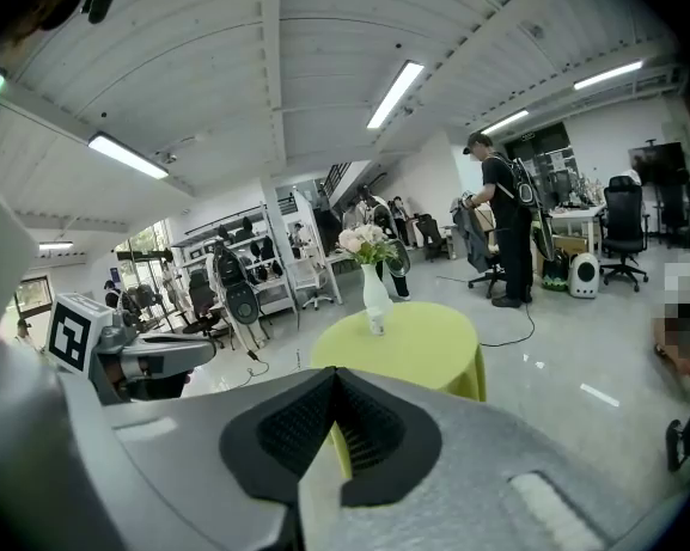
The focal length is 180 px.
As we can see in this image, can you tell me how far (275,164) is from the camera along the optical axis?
3086 millimetres

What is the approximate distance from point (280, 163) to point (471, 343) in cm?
390.8

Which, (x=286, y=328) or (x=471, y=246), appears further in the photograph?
(x=286, y=328)

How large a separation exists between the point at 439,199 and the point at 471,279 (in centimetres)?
224.2

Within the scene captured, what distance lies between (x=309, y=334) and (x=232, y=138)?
2.95 metres

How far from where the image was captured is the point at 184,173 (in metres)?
2.17

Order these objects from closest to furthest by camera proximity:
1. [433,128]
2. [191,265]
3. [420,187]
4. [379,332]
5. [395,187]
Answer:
1. [379,332]
2. [191,265]
3. [433,128]
4. [420,187]
5. [395,187]

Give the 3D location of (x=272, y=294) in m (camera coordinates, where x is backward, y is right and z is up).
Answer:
(-3.216, -1.363, -0.354)

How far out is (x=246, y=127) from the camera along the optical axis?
1.89 m

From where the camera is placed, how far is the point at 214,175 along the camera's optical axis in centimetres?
265.5

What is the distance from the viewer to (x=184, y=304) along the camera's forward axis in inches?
98.77

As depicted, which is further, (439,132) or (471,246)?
(439,132)

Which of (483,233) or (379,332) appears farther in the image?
(483,233)

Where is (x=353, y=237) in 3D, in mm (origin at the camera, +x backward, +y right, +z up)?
(-604, 29, 129)

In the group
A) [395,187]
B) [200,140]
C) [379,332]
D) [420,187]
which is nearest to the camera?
[379,332]

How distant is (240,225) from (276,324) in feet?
6.06

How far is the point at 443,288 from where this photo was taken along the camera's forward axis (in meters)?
2.34

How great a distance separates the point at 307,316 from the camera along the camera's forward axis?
272.3 centimetres

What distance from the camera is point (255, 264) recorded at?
2.73 m

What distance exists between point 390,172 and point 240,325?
17.231 feet

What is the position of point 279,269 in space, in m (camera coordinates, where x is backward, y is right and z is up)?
(-2.882, -1.087, 0.104)

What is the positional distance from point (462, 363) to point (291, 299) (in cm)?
294.4

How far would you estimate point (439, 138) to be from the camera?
3084 mm
